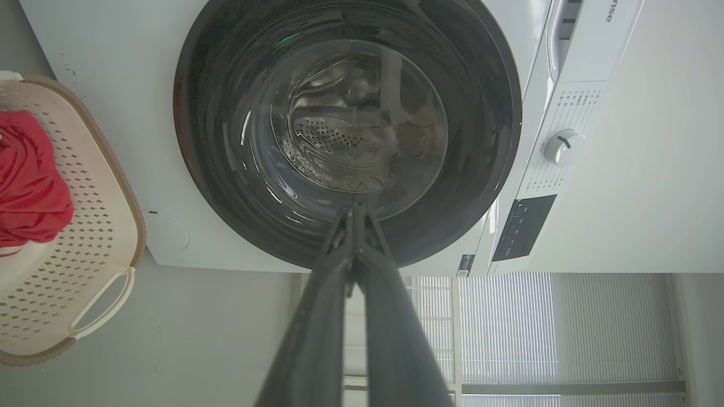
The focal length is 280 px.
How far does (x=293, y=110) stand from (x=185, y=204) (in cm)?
28.2

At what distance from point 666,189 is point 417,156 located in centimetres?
49.6

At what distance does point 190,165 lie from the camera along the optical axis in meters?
0.433

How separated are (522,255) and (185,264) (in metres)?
0.747

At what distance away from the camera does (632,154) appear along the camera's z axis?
1.509 ft

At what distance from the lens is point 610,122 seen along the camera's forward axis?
1.400 feet

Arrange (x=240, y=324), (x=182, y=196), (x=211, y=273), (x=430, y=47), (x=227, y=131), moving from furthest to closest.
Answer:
(x=240, y=324) → (x=211, y=273) → (x=182, y=196) → (x=227, y=131) → (x=430, y=47)

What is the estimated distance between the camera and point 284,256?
528mm

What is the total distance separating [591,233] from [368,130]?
0.520 m

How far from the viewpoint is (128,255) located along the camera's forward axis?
1.417 ft

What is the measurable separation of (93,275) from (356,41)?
52.0 cm

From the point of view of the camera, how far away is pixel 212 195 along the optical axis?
1.493 ft

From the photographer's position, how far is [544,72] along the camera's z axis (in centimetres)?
37.3

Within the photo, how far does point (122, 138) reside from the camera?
0.457 m

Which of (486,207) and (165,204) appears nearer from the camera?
(486,207)

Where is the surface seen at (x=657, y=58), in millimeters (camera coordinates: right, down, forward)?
(428, -200, 371)

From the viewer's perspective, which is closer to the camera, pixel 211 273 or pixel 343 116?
pixel 343 116

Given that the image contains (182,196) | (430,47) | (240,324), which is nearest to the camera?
(430,47)

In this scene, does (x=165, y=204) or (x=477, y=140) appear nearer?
(x=477, y=140)

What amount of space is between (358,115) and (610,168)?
0.456 metres

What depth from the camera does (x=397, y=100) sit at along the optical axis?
43.3 centimetres

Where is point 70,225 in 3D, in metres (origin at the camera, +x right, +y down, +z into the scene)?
(-0.470, 0.047, 0.428)

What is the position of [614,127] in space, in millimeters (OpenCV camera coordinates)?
(411, -112, 431)
